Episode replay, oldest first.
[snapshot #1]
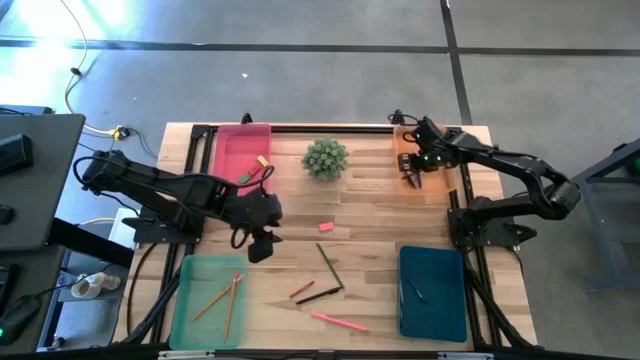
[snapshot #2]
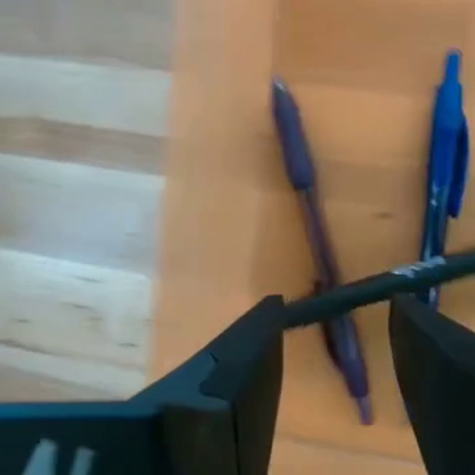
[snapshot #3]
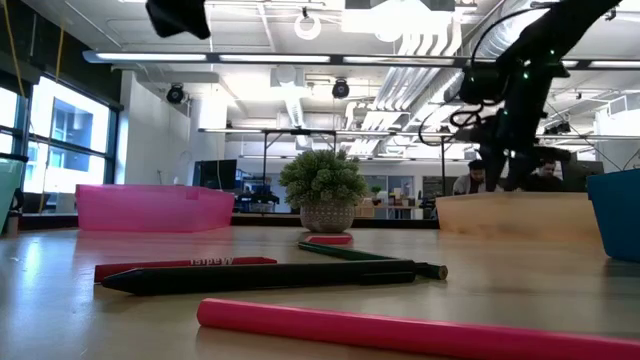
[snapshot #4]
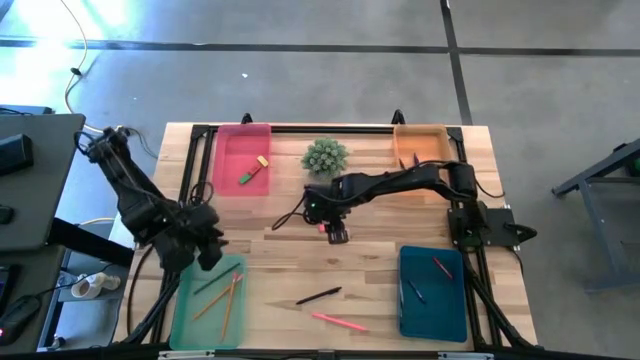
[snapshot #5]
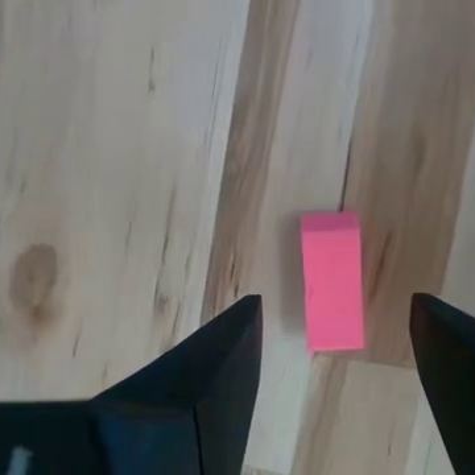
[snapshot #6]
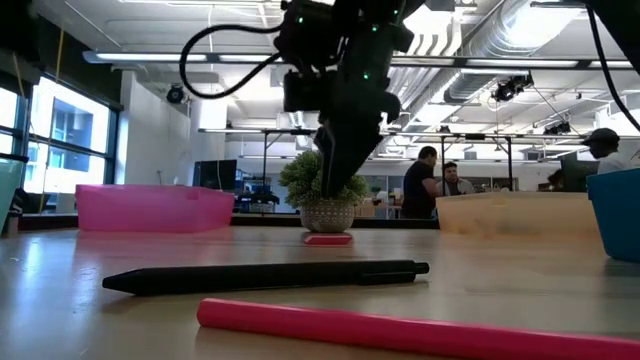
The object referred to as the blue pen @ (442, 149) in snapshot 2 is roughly 7.9 centimeters long.
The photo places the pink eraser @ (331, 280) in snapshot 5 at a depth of 15.4 centimeters.
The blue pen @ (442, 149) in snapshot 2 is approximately 1.4 centimeters in width.
